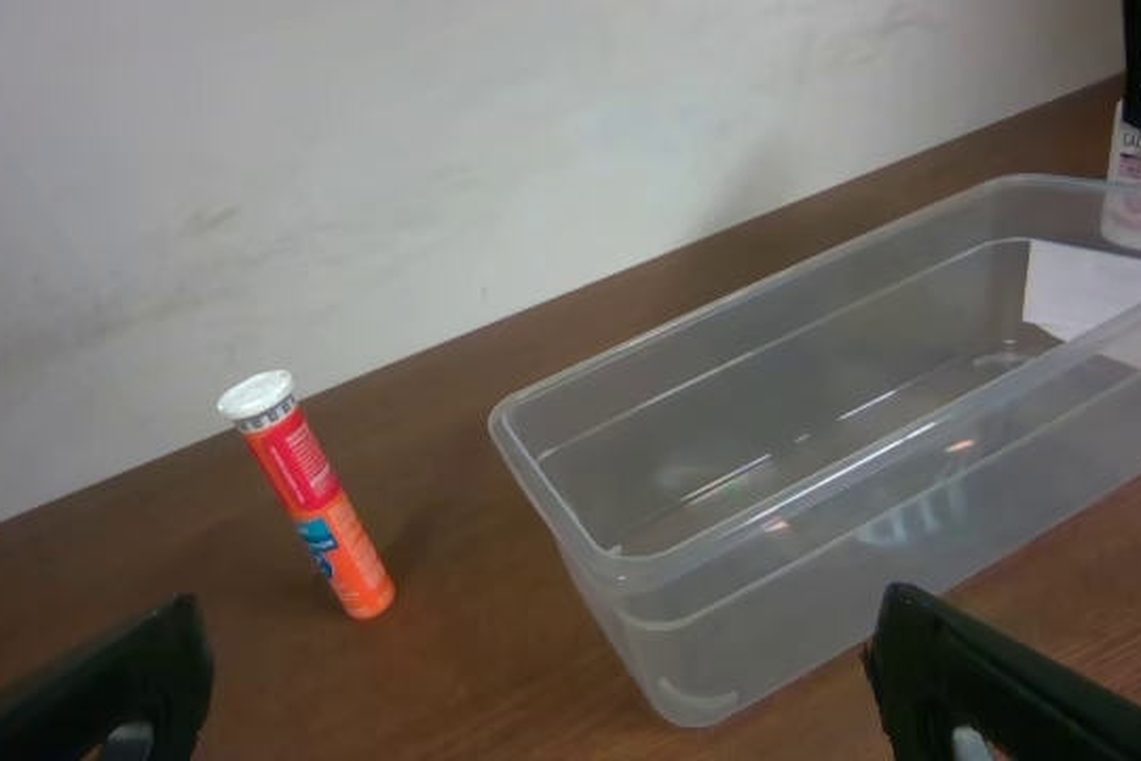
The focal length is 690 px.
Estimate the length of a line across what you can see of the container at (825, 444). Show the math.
Real size ≈ 15.7 cm
Edges: (822, 255), (989, 564)
Size in pixels = √((989 − 822)² + (564 − 255)²) = 351 px
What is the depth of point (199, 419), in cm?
59.3
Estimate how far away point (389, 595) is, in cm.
36.0
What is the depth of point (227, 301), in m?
0.560
